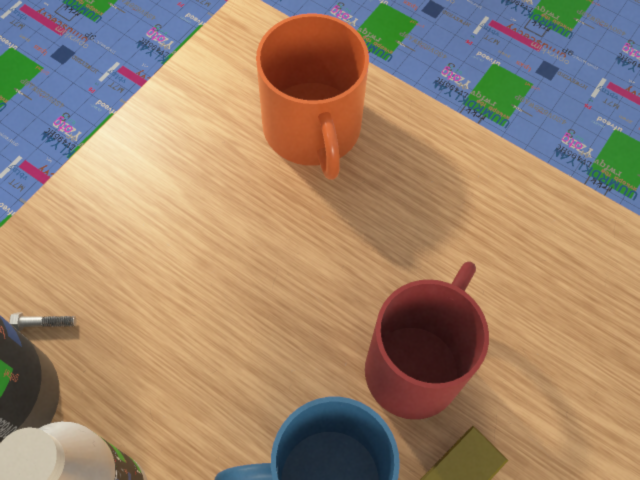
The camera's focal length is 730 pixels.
**From where this photo was taken, how far away is the mug located at column 312, row 73?**
Estimated at 62.7 cm.

**Which of the two, point column 620, row 165 or the bolt located at column 40, row 321, is further from the camera?**
Point column 620, row 165 is more distant.

**Seen from the camera, which is farther off, point column 297, row 102 or point column 162, row 20?**
Point column 162, row 20 is deeper.

**Estimate the camera's range to point column 407, row 461.**
It's about 50.8 cm away.

**Tell me how far into the scene point column 482, row 466 sits, measured from the camera.**
48.1 cm or so.

